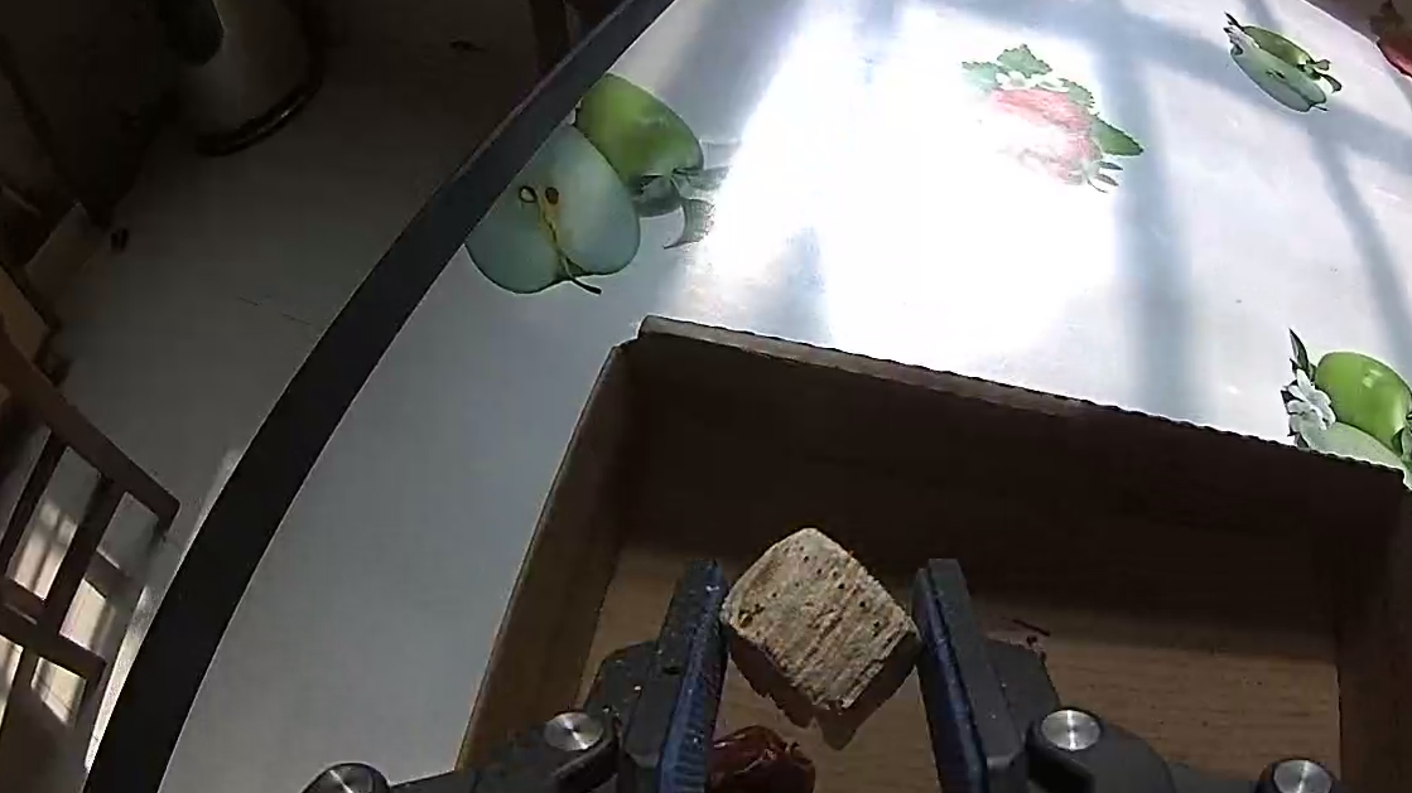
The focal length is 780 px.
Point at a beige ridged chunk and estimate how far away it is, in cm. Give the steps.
Position in the image: (814, 630)
Edges: (747, 571), (885, 697)
Span in the image = sqrt((885 - 747)^2 + (697 - 571)^2) = 187 px
Real span ≈ 2.6 cm
Depth = focal length * real span / span in the image = 780 * 2.6 / 187 = 10.8 cm
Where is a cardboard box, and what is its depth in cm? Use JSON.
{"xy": [1235, 596], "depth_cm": 17.3}
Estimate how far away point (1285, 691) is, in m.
0.159
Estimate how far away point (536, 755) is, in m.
0.071
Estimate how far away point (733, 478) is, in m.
0.179
